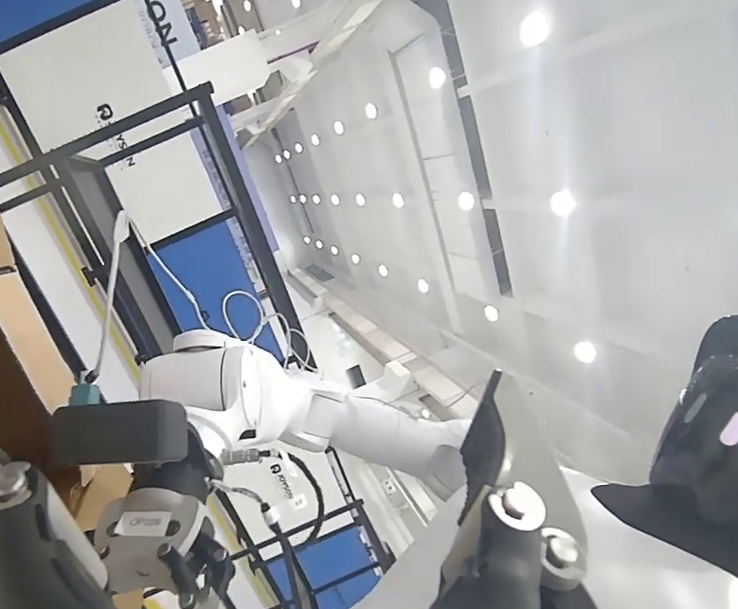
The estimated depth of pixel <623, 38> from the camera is 13.8 feet.
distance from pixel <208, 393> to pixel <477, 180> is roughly 18.8 feet
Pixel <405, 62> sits 18.4 feet from the camera.
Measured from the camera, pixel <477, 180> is 18.8 feet away.
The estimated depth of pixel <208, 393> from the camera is 1.2 feet.
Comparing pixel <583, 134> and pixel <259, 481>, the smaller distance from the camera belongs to pixel <259, 481>.
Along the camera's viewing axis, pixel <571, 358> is 18.2 feet out.
